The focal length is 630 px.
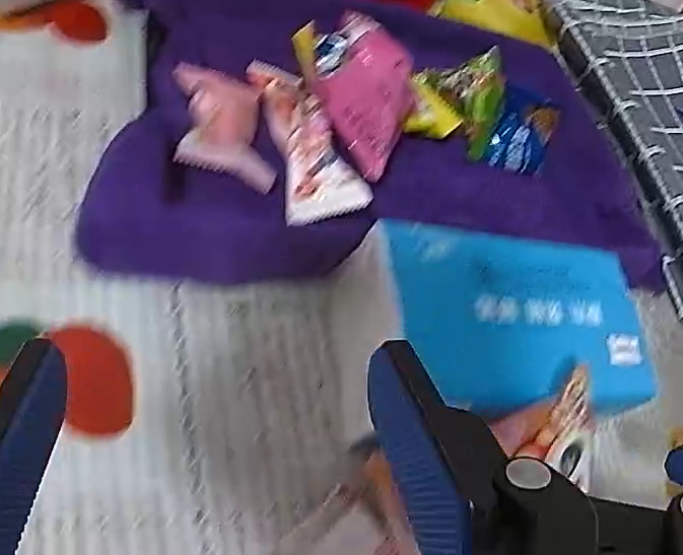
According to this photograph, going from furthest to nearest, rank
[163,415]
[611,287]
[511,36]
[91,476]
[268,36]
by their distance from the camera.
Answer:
[511,36] > [268,36] > [611,287] > [163,415] > [91,476]

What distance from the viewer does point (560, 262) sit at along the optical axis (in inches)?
11.72

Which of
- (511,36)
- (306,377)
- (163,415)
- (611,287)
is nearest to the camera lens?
(163,415)

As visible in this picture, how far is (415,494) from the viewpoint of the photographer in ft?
0.31

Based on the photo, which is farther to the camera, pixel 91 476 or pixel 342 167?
pixel 342 167

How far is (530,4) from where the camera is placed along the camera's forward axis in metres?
0.50

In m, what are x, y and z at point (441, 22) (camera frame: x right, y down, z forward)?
(0.080, -0.185, 0.434)

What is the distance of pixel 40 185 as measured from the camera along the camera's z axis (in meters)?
0.27

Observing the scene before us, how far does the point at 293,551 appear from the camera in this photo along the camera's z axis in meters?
0.23

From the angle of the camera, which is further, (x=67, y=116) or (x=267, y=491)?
(x=67, y=116)

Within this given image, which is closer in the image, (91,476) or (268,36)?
(91,476)

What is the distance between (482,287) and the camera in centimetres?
26.7

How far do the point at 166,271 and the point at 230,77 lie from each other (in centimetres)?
14.9

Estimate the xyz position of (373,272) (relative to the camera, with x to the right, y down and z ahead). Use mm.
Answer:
(14, -2, 269)

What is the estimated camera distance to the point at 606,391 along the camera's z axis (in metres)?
0.27

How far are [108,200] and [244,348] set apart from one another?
0.09 m

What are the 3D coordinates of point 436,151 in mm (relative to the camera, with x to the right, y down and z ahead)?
(63, -79, 394)

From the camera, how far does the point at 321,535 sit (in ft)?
0.76

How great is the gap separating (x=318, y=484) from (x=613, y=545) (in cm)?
19.4

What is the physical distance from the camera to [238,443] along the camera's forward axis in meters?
0.25

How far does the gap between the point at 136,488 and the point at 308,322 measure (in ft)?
0.37

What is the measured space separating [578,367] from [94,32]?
0.33 meters

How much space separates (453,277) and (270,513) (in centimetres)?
12.3
